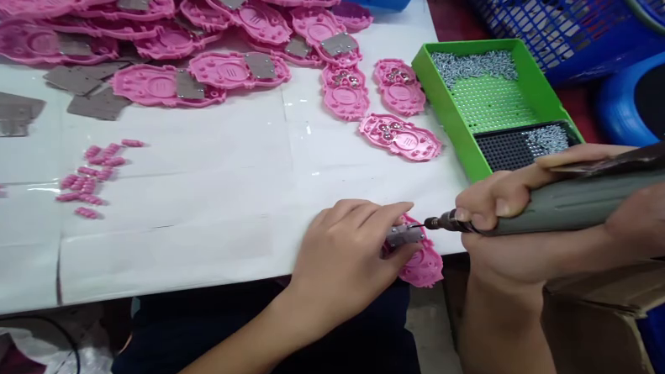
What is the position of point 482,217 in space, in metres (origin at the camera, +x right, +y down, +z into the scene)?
(0.090, 0.025, 0.157)

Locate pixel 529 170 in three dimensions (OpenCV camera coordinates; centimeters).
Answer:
(10.5, -1.1, 14.1)

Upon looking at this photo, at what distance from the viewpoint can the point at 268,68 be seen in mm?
281

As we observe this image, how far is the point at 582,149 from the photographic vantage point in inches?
4.88

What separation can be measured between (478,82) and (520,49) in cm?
7.6

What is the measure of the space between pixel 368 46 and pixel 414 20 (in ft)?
0.311

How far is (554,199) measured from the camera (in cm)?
12.8

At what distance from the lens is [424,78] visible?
0.315 m

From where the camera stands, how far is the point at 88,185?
0.227 m

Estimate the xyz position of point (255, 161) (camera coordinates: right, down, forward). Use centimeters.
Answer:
(-7.5, -3.3, 26.5)

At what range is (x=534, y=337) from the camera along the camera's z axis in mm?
210

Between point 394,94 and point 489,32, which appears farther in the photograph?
point 489,32

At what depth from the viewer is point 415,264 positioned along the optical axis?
0.255m

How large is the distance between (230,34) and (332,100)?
0.140 meters

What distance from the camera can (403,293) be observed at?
0.428 metres

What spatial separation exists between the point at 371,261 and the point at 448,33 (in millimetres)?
407

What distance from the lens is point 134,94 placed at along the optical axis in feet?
0.842

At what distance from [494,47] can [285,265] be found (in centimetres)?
41.5

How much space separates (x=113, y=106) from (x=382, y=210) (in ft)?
0.903
